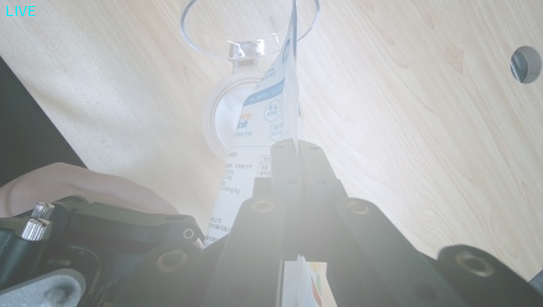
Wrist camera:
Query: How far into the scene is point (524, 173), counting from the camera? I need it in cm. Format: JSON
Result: {"estimate_cm": 37.0}
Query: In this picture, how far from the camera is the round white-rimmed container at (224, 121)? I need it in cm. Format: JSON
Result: {"estimate_cm": 21.4}
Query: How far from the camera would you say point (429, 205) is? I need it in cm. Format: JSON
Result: {"estimate_cm": 34.8}
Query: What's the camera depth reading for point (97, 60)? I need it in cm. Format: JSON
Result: {"estimate_cm": 28.0}
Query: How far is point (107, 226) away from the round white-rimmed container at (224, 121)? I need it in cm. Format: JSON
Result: {"estimate_cm": 12.5}
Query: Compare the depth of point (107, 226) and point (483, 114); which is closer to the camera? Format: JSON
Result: {"estimate": "point (107, 226)"}
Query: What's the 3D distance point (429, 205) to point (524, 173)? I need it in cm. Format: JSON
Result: {"estimate_cm": 14.7}
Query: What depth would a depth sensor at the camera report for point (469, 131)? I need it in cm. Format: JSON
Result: {"estimate_cm": 35.4}
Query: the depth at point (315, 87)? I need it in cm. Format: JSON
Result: {"estimate_cm": 31.8}
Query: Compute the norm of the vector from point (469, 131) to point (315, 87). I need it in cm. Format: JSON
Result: {"estimate_cm": 21.2}
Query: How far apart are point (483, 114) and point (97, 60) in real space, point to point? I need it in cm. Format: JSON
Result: {"estimate_cm": 45.8}
